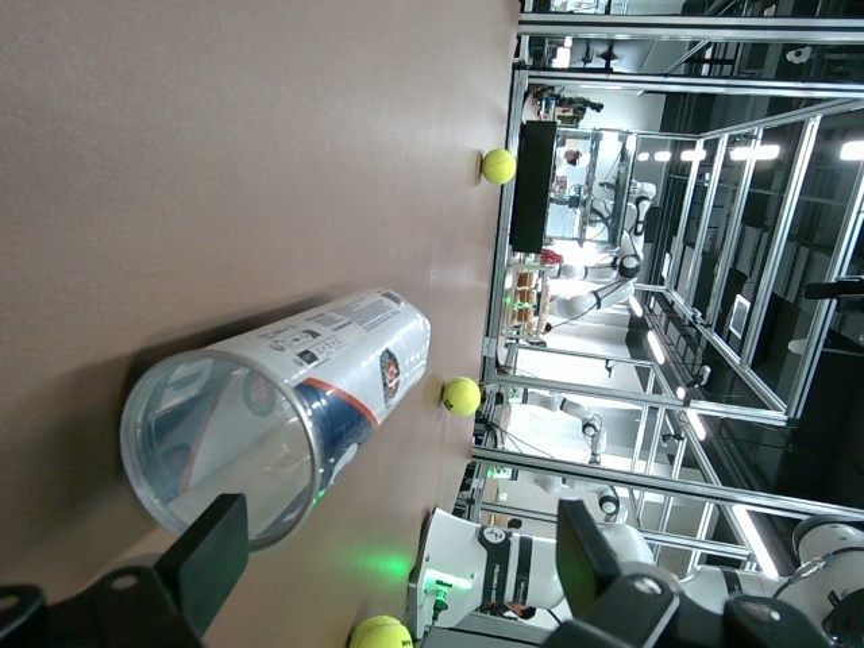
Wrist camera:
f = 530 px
Input: what's the real distance the can seen at (259, 415) to the ball seen at (500, 162)
Reply in plain English.
Output: About 84.4 centimeters apart.
Input: Can the hand, opened 10 centimeters, get around the ball seen at (500, 162)? Reply YES or NO.
Output: YES
Input: What's the distance to the ball seen at (500, 162) from the camera position? Reply in plain English.
Output: Around 99.1 centimeters.
Input: How far back from the lens is the can seen at (259, 415)? Reply in plain English.
Output: 25.5 centimeters from the camera.
